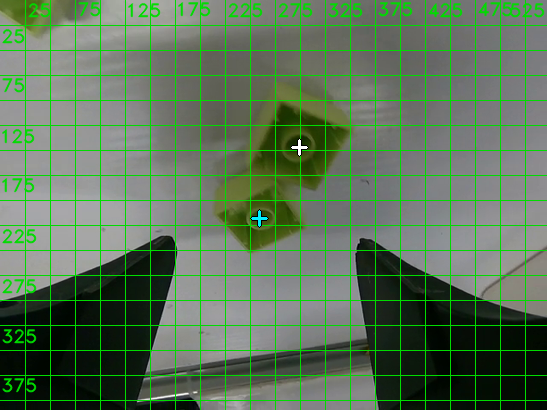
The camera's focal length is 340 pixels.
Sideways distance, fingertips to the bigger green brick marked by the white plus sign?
right by 1.6cm
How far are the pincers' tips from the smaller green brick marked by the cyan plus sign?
1.3cm
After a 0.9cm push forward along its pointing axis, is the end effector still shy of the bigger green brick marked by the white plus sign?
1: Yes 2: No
1
